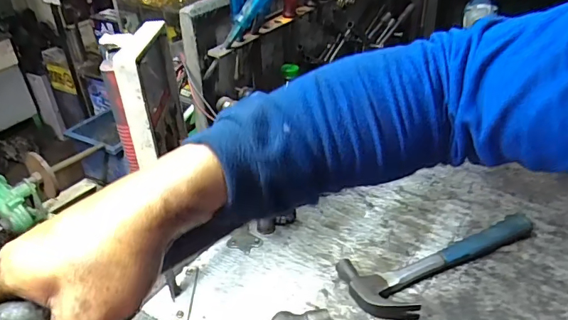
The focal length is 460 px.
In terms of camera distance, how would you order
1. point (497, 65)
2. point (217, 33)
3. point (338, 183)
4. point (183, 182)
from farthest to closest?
point (217, 33)
point (338, 183)
point (497, 65)
point (183, 182)

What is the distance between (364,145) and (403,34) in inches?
29.64

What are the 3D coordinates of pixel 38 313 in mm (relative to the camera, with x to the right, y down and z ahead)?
(-143, 89, 260)

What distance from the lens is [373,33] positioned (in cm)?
94.9

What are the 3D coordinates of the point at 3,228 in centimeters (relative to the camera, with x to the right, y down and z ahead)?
(-47.9, 11.7, 75.9)

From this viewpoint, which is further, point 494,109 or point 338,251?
point 338,251

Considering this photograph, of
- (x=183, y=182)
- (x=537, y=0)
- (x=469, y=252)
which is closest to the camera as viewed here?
(x=183, y=182)

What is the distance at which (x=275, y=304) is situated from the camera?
27.25 inches

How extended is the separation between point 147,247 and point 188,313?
46.1 centimetres

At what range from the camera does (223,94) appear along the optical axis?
689 mm

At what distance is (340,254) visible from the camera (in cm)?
77.8

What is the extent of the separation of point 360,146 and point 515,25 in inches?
4.96

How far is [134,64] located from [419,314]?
52.0cm

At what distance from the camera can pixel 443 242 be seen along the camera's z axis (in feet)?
2.599

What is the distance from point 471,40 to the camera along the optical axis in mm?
312

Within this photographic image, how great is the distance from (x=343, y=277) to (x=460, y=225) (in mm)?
255

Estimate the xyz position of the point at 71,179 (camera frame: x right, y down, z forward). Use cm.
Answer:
(-53.8, 4.9, 113.4)

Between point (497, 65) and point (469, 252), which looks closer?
point (497, 65)

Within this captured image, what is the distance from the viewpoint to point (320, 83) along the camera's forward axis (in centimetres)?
31.5

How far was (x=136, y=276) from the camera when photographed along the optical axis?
0.258 meters

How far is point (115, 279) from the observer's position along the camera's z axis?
0.251m

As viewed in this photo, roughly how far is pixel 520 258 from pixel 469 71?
56.0 cm

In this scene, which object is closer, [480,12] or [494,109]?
[494,109]
